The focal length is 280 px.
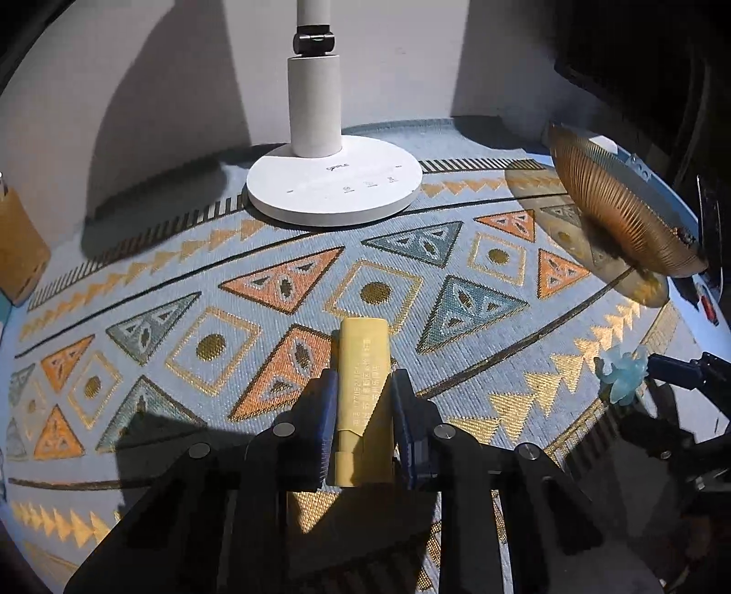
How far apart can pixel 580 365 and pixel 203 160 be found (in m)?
0.396

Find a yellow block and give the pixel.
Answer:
(362, 365)

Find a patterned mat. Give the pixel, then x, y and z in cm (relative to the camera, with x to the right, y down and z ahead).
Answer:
[411,255], at (3.3, -3.3, 18.3)

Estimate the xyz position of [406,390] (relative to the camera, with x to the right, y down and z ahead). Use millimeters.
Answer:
(17, 33, 103)

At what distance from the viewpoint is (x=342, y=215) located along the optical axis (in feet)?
0.606

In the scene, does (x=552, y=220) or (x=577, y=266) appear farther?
(x=552, y=220)

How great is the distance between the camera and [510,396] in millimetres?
126

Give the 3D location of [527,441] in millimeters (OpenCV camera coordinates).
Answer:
(83, 68, 111)

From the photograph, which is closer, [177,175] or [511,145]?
[177,175]

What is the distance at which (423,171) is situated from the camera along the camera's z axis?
25.9cm

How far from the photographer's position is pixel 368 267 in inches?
6.91

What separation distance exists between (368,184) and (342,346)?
0.454 feet

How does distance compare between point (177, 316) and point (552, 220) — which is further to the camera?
point (552, 220)

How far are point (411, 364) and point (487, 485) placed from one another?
0.276 feet

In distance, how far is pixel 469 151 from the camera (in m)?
0.306

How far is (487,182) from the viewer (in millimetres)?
259

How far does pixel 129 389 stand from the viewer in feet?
0.383

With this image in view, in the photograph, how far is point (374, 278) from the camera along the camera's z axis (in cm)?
17.0

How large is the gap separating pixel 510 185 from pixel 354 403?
0.284m
